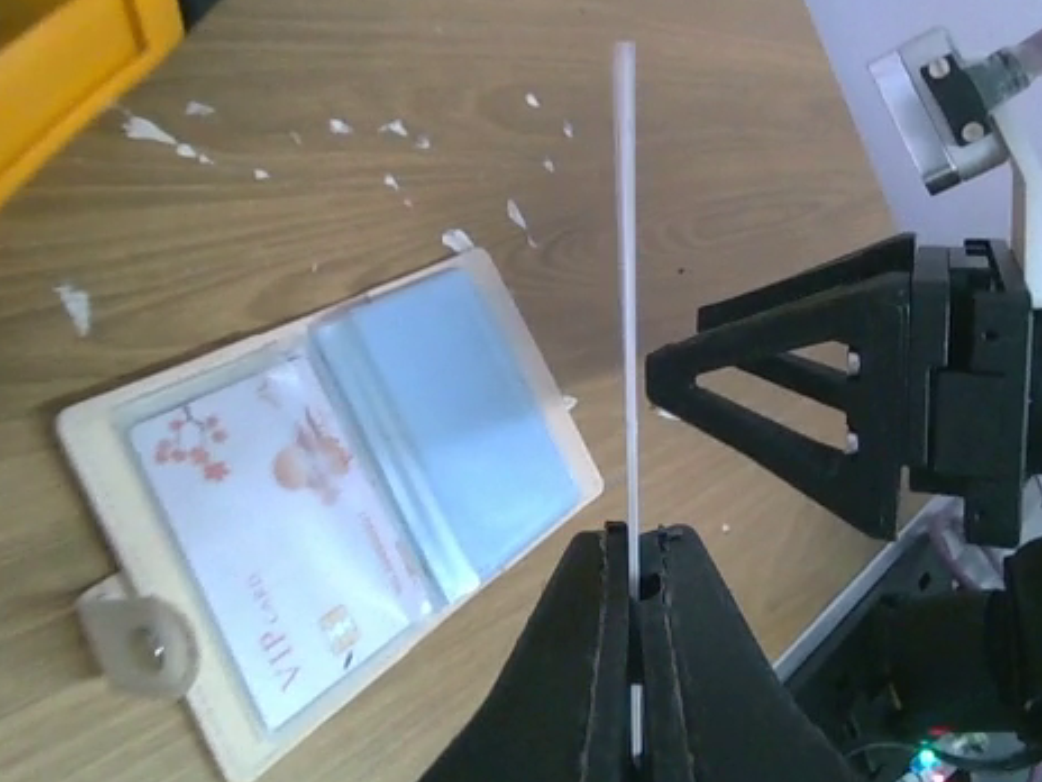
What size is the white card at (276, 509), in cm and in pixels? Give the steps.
Real size ≈ 8.6 cm
Opposite edges: (218, 389), (354, 668)
Size in the image = √((354 - 218)² + (668 - 389)²) = 310 px
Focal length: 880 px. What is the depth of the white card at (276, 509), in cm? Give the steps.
Distance from the camera = focal length · real size / size in the image = 880 · 8.6 / 310 = 24.4 cm
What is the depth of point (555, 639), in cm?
6.8
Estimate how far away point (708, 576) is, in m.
0.080
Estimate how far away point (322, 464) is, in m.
0.256
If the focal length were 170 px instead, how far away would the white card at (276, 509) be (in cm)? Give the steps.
Distance from the camera = focal length · real size / size in the image = 170 · 8.6 / 310 = 4.7 cm
